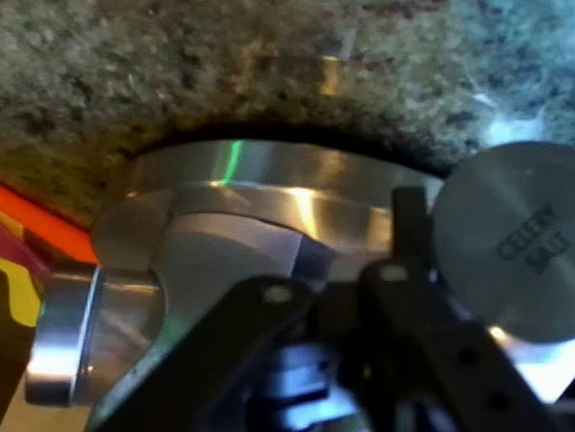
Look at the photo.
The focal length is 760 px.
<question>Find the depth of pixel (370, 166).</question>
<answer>Approximately 23.3 centimetres</answer>
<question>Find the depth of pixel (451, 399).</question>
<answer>Approximately 8.9 centimetres</answer>
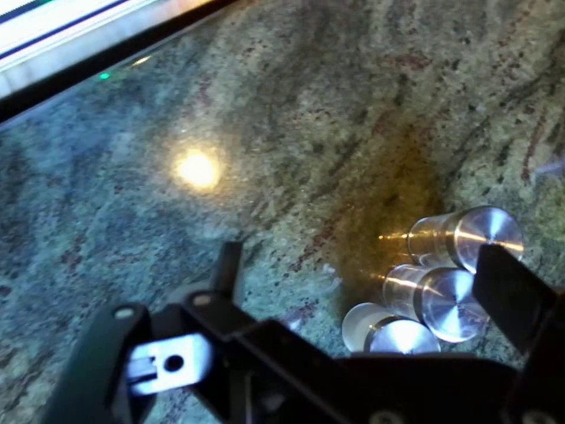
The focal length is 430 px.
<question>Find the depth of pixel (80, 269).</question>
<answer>Approximately 34.2 centimetres</answer>
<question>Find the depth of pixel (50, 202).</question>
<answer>Approximately 34.4 centimetres</answer>
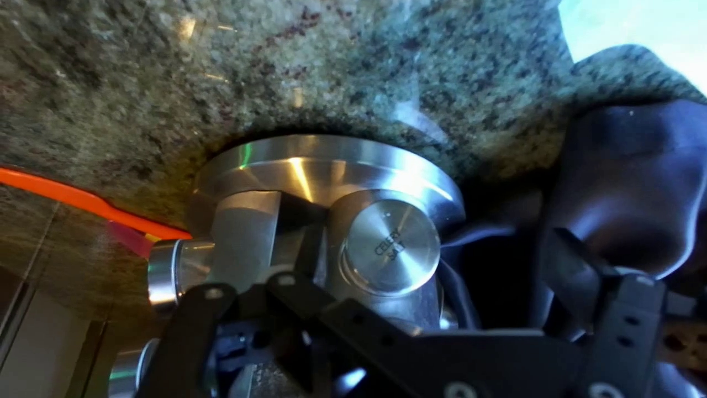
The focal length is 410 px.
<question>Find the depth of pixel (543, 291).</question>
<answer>Approximately 26.3 centimetres</answer>
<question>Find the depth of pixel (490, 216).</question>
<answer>Approximately 25.9 centimetres</answer>
